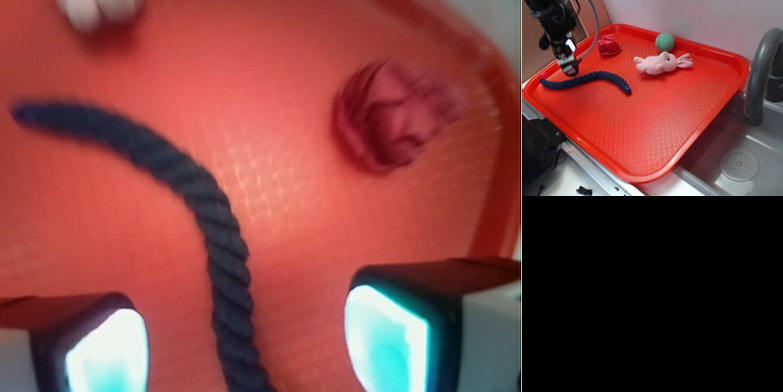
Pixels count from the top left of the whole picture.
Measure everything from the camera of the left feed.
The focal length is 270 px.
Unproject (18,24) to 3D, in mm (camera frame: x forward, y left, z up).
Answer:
(119, 117, 90)

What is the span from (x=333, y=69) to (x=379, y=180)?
6.2 centimetres

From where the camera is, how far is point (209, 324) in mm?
117

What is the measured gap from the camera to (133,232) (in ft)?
0.387

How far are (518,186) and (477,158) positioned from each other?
2.6cm

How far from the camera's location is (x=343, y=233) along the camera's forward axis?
0.129 meters

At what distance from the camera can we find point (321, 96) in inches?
5.27

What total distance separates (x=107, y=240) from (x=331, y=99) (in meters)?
0.126

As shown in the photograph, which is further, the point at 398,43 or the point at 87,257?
the point at 398,43

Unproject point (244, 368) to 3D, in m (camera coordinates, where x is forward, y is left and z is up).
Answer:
(0.104, 0.001, -0.067)

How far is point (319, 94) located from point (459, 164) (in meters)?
0.086

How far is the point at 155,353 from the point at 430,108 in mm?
151

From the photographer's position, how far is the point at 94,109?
0.115 metres

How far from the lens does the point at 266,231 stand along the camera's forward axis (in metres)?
0.125

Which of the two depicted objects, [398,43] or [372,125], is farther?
[398,43]

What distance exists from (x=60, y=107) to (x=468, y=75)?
219 millimetres

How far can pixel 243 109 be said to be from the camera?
0.129 m

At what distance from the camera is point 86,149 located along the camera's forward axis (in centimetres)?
11.8

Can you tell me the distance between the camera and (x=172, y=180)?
117mm

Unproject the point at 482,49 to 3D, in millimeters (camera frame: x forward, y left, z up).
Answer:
(140, -139, 88)
